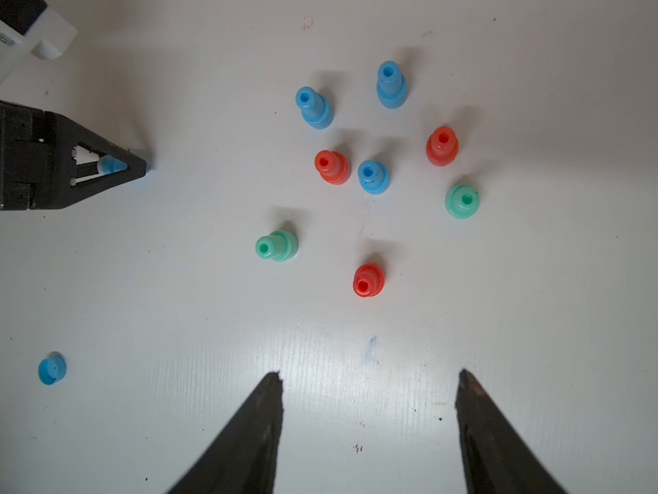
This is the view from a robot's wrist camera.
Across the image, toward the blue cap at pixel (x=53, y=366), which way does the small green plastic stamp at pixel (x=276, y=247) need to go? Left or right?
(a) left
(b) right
a
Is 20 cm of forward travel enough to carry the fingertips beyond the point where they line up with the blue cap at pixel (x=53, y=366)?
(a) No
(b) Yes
b
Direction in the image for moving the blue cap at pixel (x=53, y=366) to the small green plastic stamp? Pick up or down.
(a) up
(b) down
a
